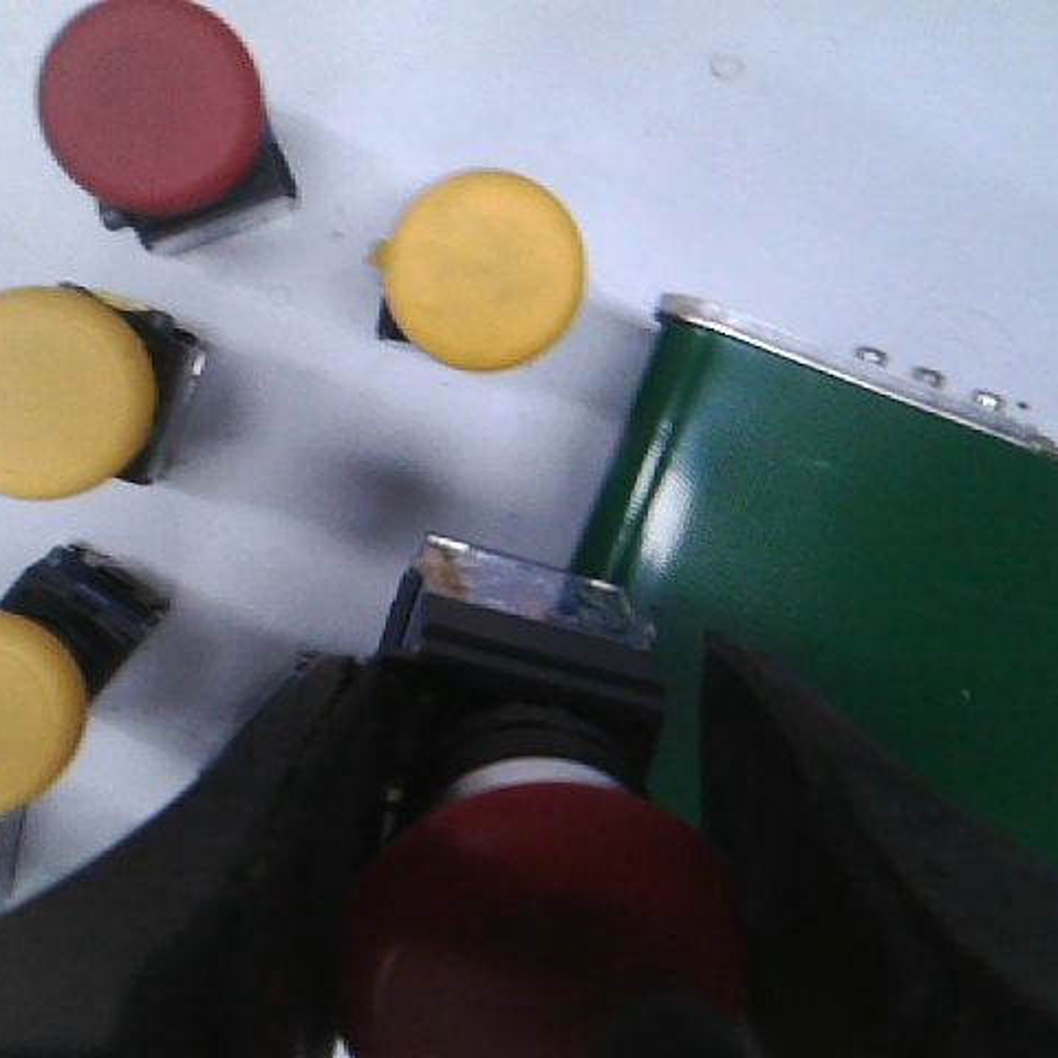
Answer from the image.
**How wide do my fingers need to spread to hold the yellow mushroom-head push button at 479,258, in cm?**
3.8 centimetres

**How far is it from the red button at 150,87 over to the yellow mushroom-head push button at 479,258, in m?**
0.064 metres

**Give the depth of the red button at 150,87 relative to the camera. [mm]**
190 millimetres

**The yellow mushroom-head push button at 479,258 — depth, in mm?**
202 millimetres

